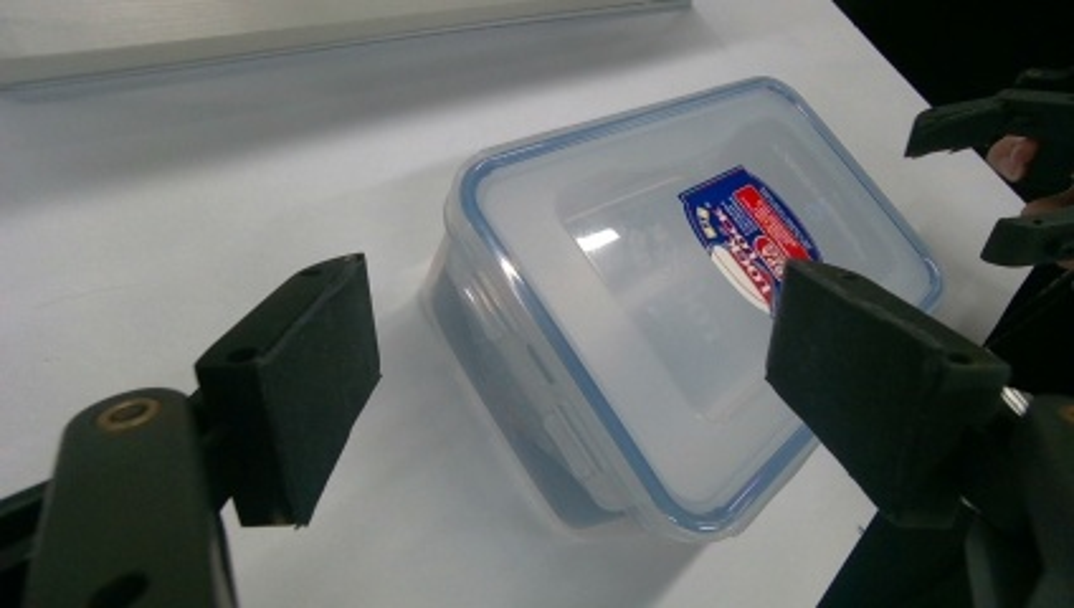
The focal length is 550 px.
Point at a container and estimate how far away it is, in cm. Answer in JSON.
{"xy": [672, 305], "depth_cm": 15.9}
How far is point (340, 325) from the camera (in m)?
0.091
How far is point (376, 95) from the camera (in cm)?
24.2
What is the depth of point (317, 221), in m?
0.203
